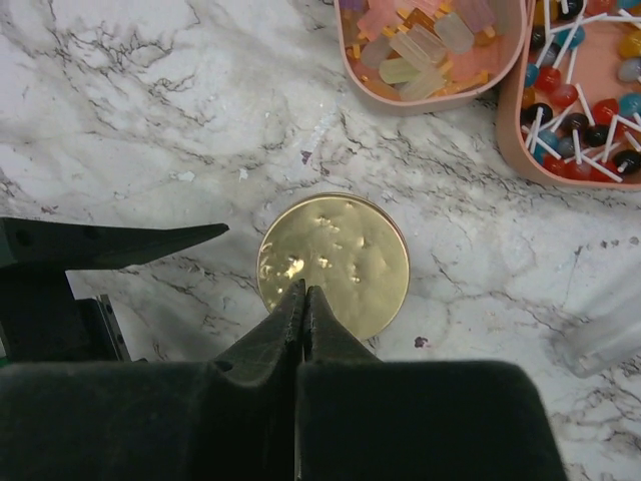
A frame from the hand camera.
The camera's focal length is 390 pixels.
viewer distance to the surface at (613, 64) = 0.24m
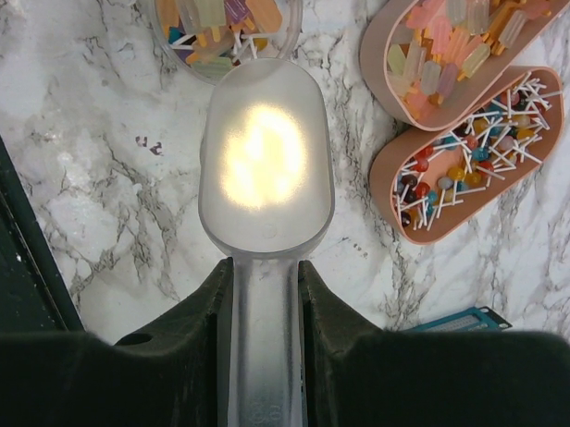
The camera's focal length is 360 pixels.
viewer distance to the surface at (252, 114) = 0.17m
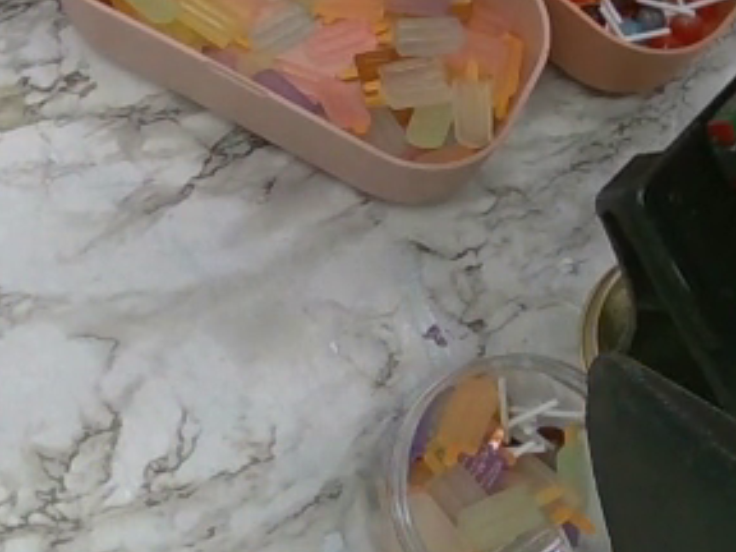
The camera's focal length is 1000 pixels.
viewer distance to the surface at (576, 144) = 0.42m
